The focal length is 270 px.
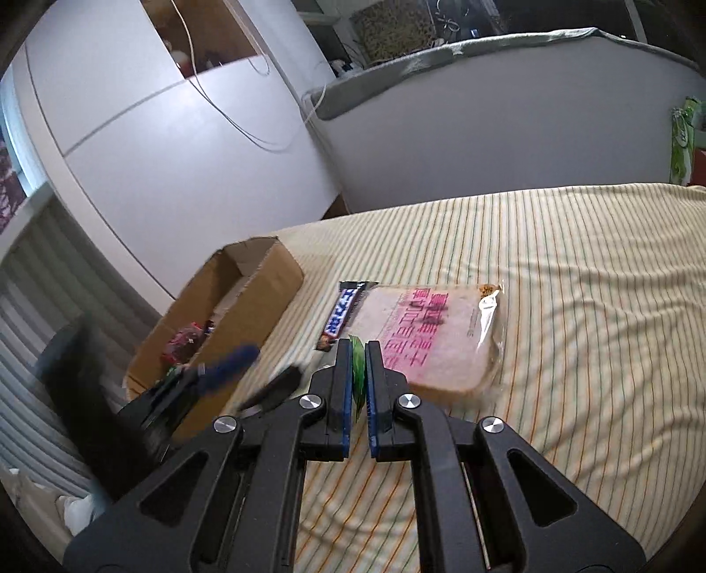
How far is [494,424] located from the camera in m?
0.062

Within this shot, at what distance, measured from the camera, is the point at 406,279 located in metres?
0.250

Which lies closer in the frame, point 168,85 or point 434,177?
point 168,85

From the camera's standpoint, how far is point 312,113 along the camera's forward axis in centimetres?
67.7

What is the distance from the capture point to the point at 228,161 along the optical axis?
49.7 centimetres

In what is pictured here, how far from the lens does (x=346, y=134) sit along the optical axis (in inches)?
27.51

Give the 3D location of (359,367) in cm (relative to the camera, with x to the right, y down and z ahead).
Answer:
(0.2, 3.6, 10.8)

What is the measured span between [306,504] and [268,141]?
2.279ft

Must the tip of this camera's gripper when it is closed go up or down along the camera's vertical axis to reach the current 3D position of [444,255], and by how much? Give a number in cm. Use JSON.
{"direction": "up", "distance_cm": 5.9}

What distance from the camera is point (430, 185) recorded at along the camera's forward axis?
734 millimetres

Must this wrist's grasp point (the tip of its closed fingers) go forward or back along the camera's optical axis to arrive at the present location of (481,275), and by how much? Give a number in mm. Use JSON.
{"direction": "forward", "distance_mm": 83}

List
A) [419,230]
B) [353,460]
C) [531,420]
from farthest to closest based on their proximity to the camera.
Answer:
[419,230], [353,460], [531,420]

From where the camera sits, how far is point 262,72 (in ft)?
1.791

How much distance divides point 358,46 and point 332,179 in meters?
0.823

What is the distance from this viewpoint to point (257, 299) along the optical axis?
0.850 feet

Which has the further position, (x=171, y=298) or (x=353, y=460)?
(x=171, y=298)

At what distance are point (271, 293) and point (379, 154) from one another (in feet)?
1.955

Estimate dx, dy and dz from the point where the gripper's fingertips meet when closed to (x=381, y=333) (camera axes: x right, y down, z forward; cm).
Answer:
(1.7, 0.0, 5.0)

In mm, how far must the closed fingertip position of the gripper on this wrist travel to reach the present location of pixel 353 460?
85

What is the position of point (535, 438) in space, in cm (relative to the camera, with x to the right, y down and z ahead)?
(10.2, 9.0, 10.9)

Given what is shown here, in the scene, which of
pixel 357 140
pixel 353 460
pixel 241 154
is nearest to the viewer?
pixel 353 460

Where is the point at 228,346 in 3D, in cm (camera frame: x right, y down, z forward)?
(-11.6, 6.2, 22.9)

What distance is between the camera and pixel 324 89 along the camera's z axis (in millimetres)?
609

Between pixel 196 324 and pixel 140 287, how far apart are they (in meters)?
0.127

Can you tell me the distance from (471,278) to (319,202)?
2.019ft

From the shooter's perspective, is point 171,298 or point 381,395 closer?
point 381,395

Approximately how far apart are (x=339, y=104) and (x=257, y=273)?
1.989 ft
